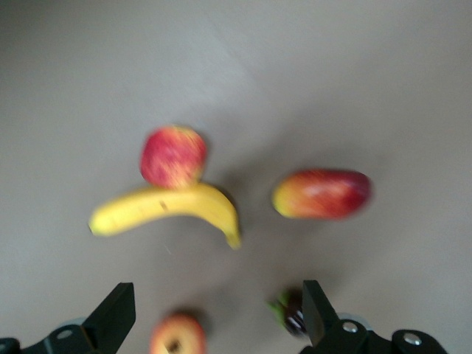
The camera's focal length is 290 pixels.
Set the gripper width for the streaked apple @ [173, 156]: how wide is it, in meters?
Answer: 0.072 metres
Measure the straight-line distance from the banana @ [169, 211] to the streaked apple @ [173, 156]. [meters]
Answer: 0.077 metres
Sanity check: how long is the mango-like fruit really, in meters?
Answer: 0.120 metres
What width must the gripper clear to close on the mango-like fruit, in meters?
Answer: 0.061 metres
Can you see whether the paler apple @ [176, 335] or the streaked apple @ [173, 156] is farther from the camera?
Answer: the paler apple
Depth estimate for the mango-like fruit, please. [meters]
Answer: 0.337 metres
